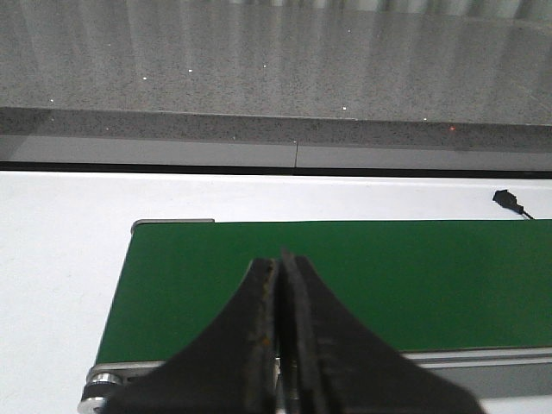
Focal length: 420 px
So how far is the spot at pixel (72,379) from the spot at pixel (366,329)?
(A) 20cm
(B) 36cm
(B) 36cm
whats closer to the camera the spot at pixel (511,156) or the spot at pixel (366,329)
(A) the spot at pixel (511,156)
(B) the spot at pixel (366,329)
(B) the spot at pixel (366,329)
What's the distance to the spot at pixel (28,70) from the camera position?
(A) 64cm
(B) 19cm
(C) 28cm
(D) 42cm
(A) 64cm
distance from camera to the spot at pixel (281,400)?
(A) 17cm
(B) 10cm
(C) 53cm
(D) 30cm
(B) 10cm
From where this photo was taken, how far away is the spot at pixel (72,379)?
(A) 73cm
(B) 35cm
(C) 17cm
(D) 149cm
(B) 35cm
